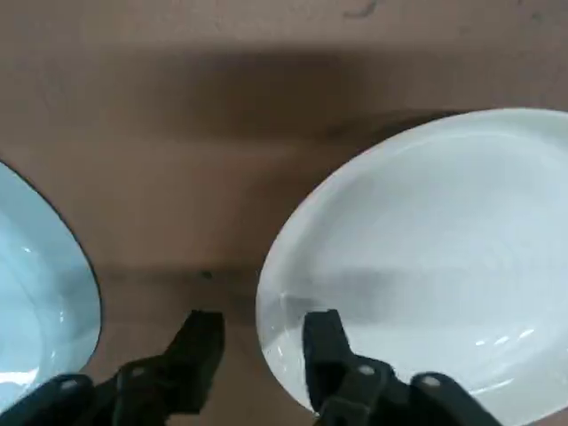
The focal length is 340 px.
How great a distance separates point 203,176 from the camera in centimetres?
15.1

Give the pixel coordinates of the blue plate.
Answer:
(35, 303)

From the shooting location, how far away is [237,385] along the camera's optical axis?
21.0cm

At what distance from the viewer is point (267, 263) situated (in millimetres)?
160

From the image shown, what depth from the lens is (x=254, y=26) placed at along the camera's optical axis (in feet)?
0.41

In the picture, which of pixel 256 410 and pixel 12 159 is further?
pixel 256 410

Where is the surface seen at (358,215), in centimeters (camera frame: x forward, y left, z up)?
(15.9, -3.3, 0.1)

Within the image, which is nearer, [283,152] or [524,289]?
[283,152]

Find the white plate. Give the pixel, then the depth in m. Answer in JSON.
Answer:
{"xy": [426, 257], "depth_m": 0.170}

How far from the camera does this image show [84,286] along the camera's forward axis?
0.560 ft

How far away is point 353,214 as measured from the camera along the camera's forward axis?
15.9 centimetres

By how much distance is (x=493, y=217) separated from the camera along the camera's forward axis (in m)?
0.16

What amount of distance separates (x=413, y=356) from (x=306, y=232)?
10.3 centimetres

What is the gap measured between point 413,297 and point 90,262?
16.7 centimetres

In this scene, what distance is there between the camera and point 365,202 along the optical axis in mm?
156

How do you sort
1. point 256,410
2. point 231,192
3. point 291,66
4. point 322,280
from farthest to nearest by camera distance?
point 256,410 → point 322,280 → point 231,192 → point 291,66

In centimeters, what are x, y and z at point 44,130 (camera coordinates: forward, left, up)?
(14.2, 10.1, 3.6)

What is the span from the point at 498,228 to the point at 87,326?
0.21 m

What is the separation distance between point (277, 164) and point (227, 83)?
3.8 cm
